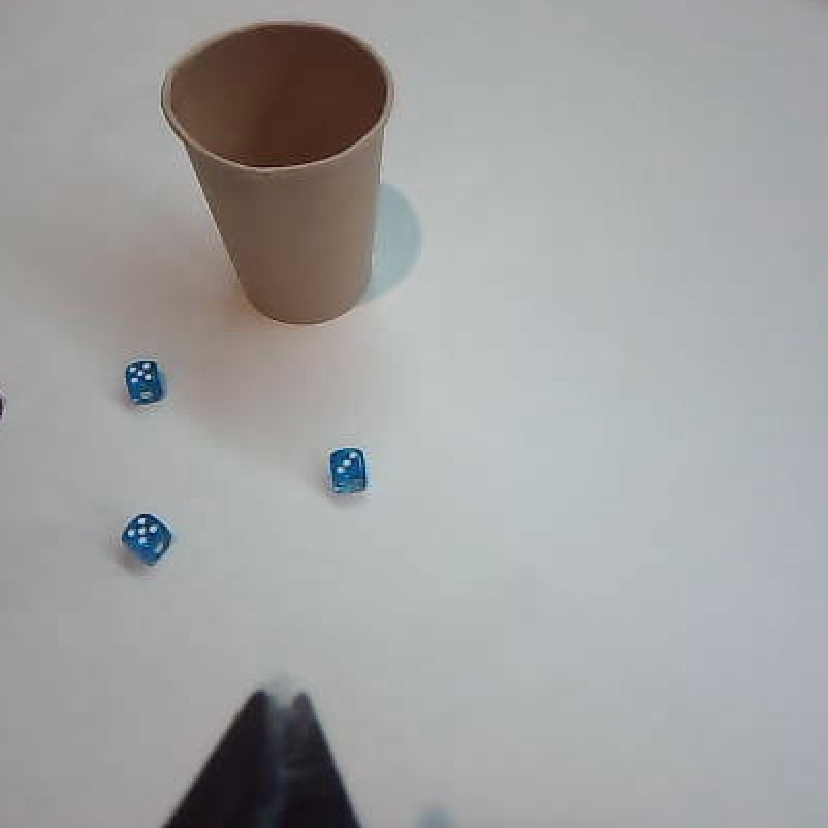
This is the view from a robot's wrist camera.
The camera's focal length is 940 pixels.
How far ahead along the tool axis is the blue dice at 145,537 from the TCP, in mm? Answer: 161
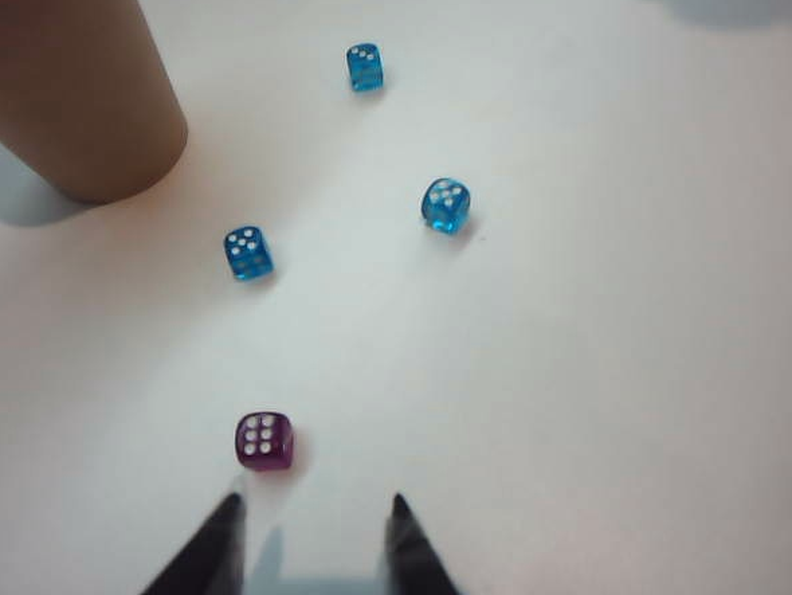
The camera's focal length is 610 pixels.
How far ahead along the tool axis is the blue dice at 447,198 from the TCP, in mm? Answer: 103
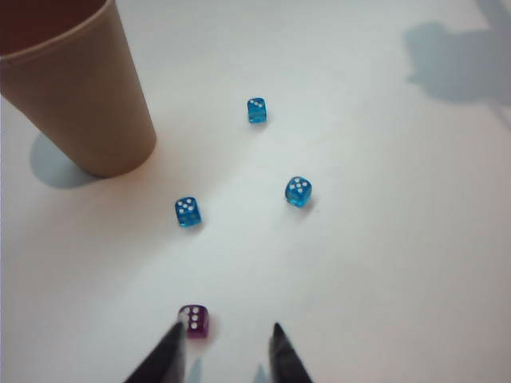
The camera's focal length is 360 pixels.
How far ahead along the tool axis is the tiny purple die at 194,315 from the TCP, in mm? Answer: 50
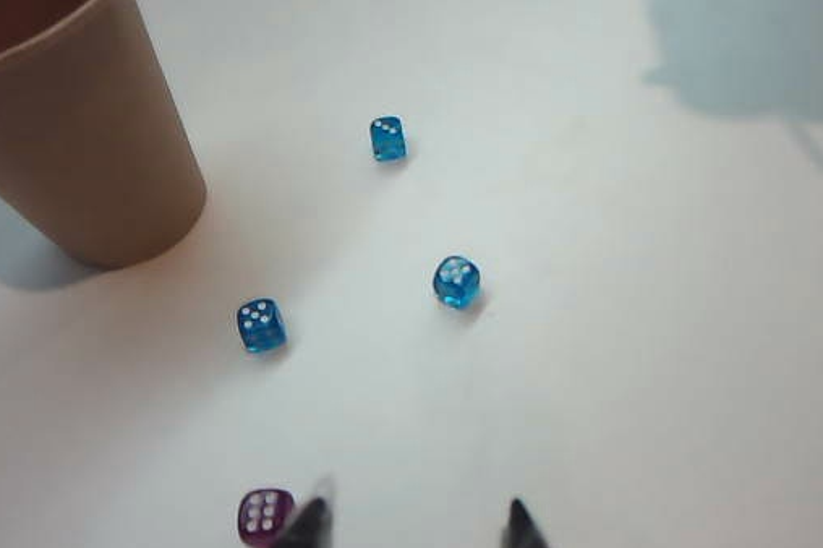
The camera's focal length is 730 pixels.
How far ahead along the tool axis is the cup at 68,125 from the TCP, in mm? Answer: 124
